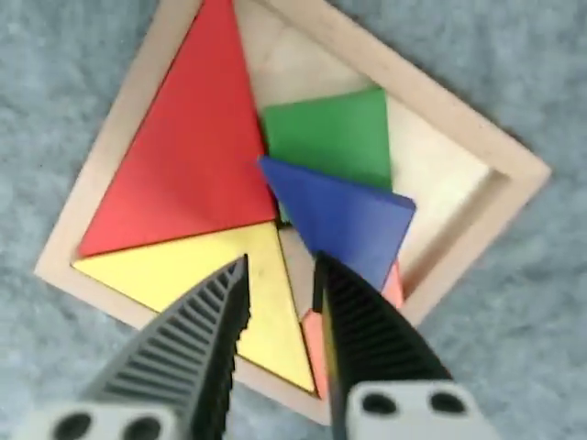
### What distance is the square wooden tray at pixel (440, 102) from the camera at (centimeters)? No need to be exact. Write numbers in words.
Twelve centimetres.

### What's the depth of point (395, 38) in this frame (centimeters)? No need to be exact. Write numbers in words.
Twelve centimetres.

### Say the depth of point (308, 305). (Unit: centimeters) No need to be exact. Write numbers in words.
Fourteen centimetres.

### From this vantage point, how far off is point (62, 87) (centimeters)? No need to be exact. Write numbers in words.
Thirteen centimetres.

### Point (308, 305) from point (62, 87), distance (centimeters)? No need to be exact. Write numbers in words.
Ten centimetres.

